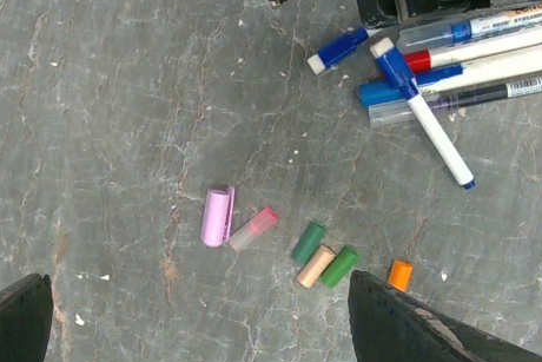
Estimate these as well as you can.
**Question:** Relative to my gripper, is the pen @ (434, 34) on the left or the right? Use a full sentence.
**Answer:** The lateral correction needed for the pen @ (434, 34) is to the right.

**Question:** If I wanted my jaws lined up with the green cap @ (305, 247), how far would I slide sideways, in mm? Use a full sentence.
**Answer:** Laterally, the green cap @ (305, 247) lies away from the gripper tips by 74 mm right.

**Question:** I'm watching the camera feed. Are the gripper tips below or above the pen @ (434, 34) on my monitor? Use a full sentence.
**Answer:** In the image, the gripper tips are below the pen @ (434, 34).

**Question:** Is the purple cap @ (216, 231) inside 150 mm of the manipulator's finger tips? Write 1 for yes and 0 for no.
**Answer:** 0

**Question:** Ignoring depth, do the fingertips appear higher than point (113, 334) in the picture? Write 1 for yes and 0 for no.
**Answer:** 1.

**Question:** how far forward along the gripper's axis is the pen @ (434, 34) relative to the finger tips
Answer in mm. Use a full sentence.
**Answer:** The along-axis distance from the fingertips to the pen @ (434, 34) works out to 213 mm.

